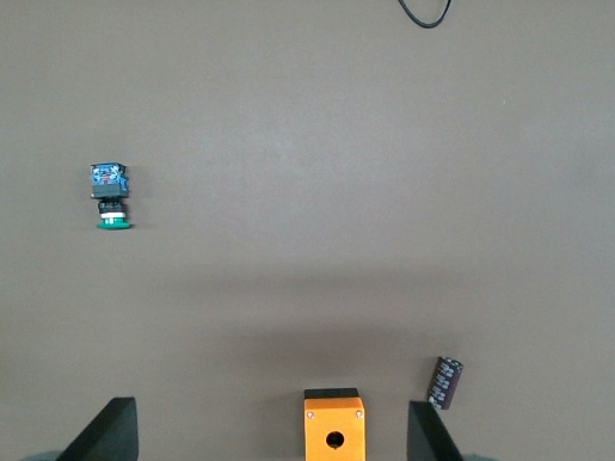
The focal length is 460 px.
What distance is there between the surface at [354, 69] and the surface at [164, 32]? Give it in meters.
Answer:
0.239 meters
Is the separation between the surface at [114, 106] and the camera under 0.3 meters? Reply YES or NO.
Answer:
NO
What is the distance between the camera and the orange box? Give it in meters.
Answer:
0.548 meters
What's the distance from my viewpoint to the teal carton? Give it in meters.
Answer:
There isn't a teal carton in this view.
